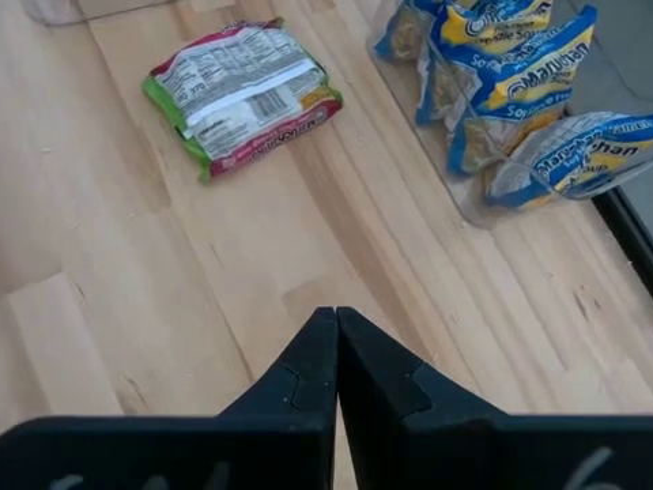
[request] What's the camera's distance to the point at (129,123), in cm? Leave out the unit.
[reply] 35.5
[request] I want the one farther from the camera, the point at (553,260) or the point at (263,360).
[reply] point at (553,260)
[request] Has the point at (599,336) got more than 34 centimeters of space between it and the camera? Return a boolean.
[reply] True
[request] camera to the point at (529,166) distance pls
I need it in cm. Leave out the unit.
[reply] 37.8
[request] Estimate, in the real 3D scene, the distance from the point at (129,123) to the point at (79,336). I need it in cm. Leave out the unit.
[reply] 17.6
